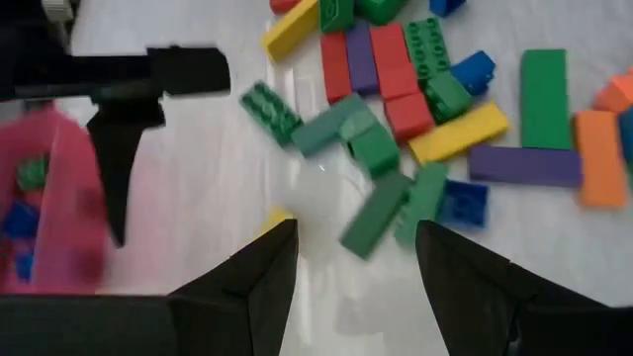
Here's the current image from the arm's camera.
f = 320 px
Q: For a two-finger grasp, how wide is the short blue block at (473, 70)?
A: Approx. 3.1cm.
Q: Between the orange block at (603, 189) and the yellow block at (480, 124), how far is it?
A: Approx. 9.3cm.
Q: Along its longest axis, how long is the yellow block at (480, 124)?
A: Approx. 7.6cm.
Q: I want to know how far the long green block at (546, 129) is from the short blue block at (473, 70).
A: Approx. 7.1cm.
